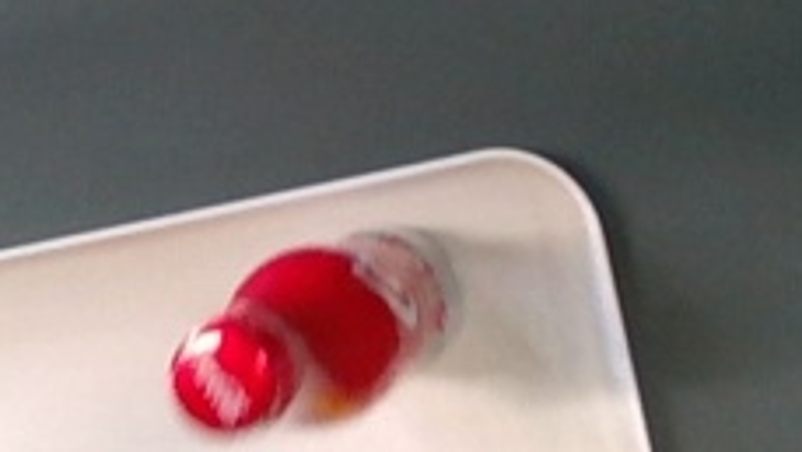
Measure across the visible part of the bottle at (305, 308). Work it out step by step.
Actual size ≈ 5.0 cm
Endpoints: (291, 248), (330, 412)
Apparent size = √((330 − 291)² + (412 − 248)²) = 169 px
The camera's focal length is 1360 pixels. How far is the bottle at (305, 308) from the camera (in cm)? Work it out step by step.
Depth = focal length × actual size ÷ apparent size = 1360 × 5.0 ÷ 169 = 40.2 cm
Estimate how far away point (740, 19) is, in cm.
45.5
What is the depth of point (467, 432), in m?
0.471
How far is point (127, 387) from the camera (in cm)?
50.9
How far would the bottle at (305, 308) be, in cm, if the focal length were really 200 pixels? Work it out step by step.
Depth = focal length × actual size ÷ apparent size = 200 × 5.0 ÷ 169 = 5.9 cm
